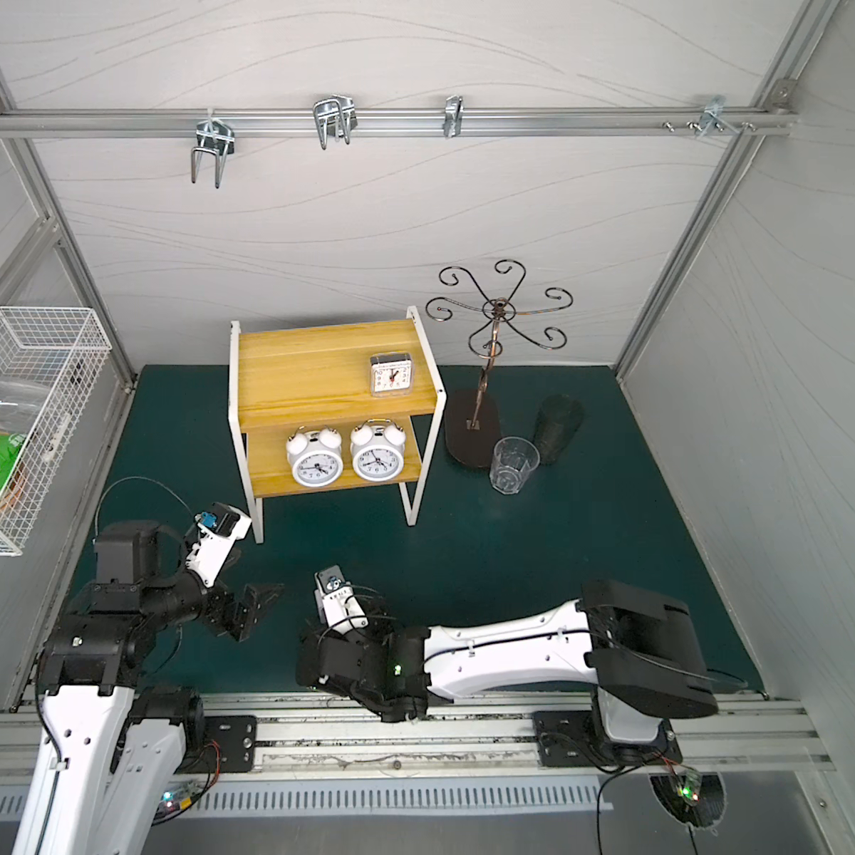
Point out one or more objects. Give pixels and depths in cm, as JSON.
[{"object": "dark tinted glass", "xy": [558, 417], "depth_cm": 98.5}, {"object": "copper wire cup stand", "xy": [472, 415], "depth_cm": 109.2}, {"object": "clear drinking glass", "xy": [512, 458], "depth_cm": 103.7}]
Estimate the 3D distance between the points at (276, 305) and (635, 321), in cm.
80.3
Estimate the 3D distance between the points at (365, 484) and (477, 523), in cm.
28.7
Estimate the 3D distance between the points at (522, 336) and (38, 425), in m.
0.71
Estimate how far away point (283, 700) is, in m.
0.81
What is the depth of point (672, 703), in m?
0.42
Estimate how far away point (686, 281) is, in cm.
105.0
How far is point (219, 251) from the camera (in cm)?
102.9
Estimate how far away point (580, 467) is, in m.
1.09
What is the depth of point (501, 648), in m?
0.50
